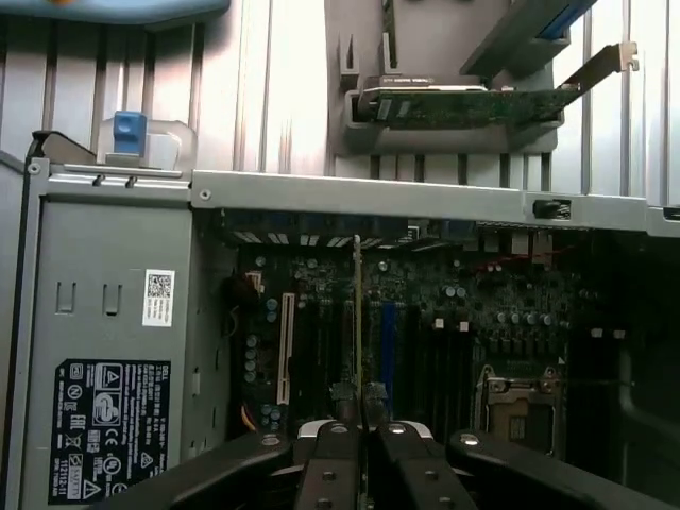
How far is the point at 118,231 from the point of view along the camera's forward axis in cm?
18.8

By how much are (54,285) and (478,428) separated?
12.55 inches

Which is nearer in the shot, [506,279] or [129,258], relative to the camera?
[129,258]

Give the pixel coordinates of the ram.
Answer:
[358, 320]

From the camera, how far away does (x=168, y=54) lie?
14.02 inches

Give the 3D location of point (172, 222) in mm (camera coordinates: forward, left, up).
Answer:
(191, 76, 17)

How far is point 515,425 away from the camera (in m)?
0.348

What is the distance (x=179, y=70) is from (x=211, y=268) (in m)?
0.213

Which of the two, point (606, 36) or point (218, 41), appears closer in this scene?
point (218, 41)

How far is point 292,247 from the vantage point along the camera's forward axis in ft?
1.118

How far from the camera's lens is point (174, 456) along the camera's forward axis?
188mm

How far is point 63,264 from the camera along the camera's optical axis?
7.30 inches

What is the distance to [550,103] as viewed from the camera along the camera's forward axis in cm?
31.4

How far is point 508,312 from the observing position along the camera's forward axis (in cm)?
35.5

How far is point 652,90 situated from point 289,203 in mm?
408

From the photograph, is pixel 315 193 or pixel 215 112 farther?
pixel 215 112

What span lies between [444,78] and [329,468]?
11.10 inches

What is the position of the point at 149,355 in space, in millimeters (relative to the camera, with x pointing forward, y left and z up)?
(188, 86, -43)
